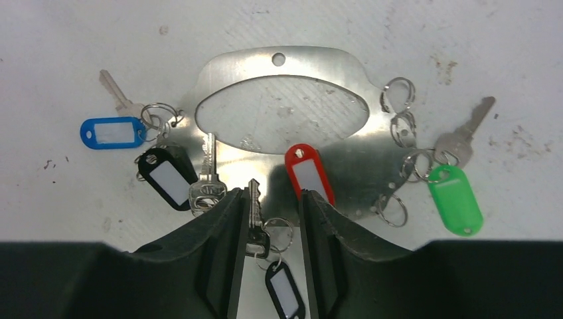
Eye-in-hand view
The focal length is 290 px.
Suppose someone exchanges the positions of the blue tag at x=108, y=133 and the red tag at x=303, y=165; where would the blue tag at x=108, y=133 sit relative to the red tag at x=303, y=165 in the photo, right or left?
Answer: Right
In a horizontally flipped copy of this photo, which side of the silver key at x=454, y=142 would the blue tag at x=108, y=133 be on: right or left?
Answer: Right
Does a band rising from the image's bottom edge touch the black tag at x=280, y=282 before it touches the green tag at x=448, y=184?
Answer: Yes
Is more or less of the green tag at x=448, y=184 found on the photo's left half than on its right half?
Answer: Less
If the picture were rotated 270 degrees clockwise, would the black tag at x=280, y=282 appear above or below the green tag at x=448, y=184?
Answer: Below
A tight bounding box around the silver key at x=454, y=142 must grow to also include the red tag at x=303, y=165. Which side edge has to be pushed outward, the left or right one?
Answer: Left
